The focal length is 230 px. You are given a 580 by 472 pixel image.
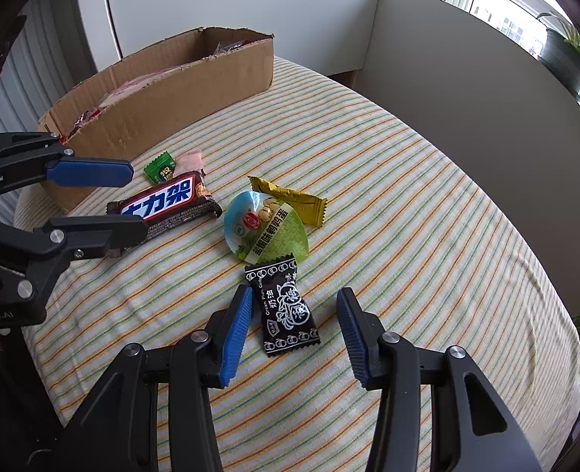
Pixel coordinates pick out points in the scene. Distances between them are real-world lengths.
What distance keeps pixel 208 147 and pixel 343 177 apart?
0.364 ft

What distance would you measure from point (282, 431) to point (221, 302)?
0.259 feet

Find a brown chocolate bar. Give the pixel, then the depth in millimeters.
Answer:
(170, 205), 127 millimeters

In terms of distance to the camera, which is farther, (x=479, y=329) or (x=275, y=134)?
(x=275, y=134)

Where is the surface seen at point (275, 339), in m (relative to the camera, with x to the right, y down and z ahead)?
(-0.007, 0.052, 0.110)

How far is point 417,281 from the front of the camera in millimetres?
131

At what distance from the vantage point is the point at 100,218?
8.0 cm

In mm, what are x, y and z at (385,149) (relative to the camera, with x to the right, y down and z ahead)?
(83, -75, 182)

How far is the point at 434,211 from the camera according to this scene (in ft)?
0.512

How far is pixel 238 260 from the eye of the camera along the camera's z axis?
5.23 inches

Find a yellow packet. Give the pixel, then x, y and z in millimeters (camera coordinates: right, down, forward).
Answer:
(295,200), at (3, -20, 128)

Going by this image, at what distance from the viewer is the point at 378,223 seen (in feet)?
0.488

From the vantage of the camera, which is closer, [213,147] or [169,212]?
[169,212]

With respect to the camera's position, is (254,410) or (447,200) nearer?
(254,410)

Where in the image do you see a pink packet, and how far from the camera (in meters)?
(189,160), 0.159 meters

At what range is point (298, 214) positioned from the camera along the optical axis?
13.6 centimetres

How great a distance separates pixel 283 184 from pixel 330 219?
0.041 meters

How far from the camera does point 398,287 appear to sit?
12.9cm

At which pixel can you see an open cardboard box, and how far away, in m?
(170, 95), 0.145 m

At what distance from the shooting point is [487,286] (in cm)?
12.8

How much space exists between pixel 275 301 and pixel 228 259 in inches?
1.51

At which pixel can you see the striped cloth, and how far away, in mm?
(405,221), 150 mm

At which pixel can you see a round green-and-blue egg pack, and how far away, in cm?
(267, 228), 12.4 cm
